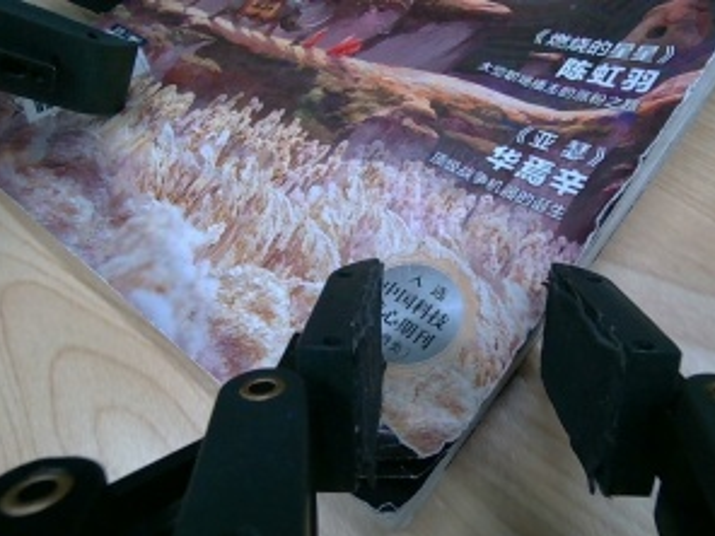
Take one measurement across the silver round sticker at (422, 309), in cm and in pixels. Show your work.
Real size ~ 1.9 cm
Edge pixels: (422, 266), (422, 360)
Size in pixels = 360 - 266 = 94 px
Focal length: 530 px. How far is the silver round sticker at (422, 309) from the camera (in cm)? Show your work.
Distance = focal length * real size / size in pixels = 530 * 1.9 / 94 = 10.7 cm
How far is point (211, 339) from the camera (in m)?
0.115
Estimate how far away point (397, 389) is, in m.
0.097
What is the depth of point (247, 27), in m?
0.174
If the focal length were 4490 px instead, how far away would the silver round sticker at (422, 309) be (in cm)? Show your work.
Distance = focal length * real size / size in pixels = 4490 * 1.9 / 94 = 90.8 cm
